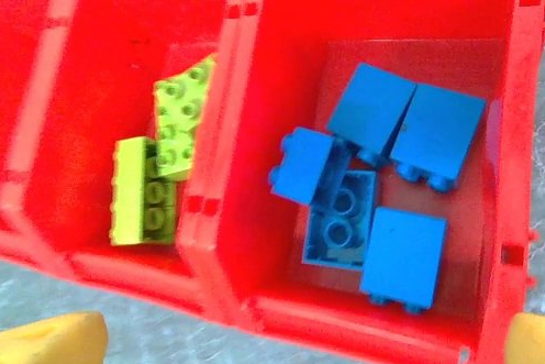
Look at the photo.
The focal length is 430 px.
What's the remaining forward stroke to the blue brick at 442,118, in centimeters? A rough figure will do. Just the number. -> 12
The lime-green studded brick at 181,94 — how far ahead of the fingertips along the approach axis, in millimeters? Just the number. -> 166
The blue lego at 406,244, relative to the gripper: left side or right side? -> right
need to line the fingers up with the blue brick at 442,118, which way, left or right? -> right
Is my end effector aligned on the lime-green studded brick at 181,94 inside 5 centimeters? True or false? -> False.
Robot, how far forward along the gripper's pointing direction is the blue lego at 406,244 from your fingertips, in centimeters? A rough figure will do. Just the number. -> 9
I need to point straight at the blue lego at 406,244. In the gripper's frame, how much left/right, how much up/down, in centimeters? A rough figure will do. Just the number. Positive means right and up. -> (4, -4)
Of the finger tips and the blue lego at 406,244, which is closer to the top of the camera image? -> The blue lego at 406,244.
